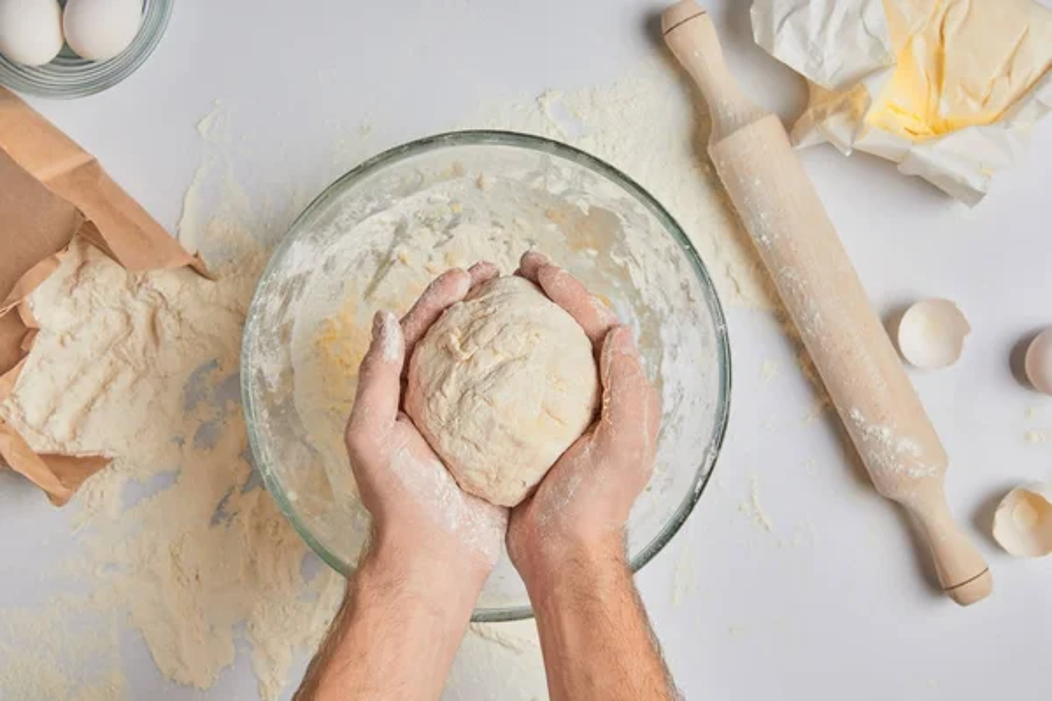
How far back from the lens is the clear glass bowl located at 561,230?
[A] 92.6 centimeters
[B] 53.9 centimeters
A
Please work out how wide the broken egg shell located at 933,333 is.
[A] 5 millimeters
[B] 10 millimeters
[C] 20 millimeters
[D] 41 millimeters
D
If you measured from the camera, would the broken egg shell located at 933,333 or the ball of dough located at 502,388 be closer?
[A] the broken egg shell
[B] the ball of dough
B
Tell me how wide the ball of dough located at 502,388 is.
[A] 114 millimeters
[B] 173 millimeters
A
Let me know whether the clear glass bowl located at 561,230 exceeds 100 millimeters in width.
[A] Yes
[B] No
A
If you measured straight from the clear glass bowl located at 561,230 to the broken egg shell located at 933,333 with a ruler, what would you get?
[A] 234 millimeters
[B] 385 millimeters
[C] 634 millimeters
A
